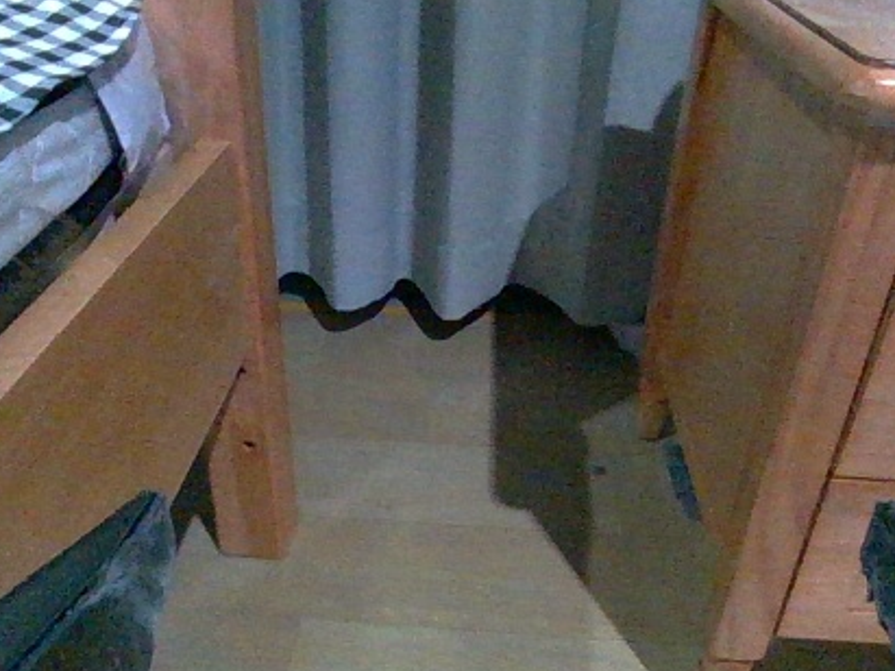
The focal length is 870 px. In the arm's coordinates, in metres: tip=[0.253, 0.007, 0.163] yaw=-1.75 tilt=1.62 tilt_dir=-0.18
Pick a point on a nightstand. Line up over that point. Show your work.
Nightstand: pixel (787, 271)
Where the gripper would land: below the image
Gap right in the image ≈ 0.192 m
Gap up in the image ≈ 0.370 m
Image right, in the arm's axes = (cos(yaw), sin(yaw)) = (cos(-1.75), sin(-1.75)) = (-0.178, -0.984)
Image up, in the arm's axes = (-sin(yaw), cos(yaw)) = (0.984, -0.178)
Move = gap right × image right + gap up × image up = 0.192 × (-0.178, -0.984) + 0.370 × (0.984, -0.178) = (0.330, -0.255) m
Goal = tip + move = (0.253, 0.007) + (0.330, -0.255) = (0.583, -0.248) m
Length of the move = √(0.330² + (-0.255)²) = 0.417 m
Lined up before the move (within 0.02 m)? 0.417 ≥ 0.02, so no
